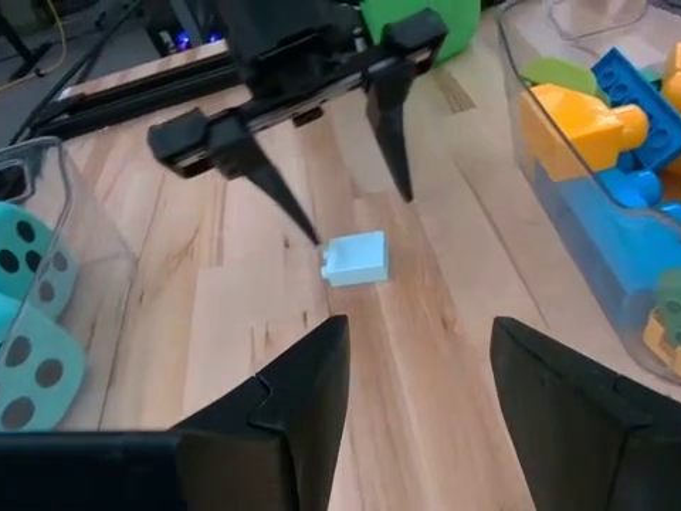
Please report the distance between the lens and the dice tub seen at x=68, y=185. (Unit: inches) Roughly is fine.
about 13 in
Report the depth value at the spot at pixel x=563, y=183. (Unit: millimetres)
about 261 mm
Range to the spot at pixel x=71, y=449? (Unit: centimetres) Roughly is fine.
about 4 cm
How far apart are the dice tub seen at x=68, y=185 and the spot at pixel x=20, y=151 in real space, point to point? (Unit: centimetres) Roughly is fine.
about 5 cm
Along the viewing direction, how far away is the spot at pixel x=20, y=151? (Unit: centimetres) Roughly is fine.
about 35 cm
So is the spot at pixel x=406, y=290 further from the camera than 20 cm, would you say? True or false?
true
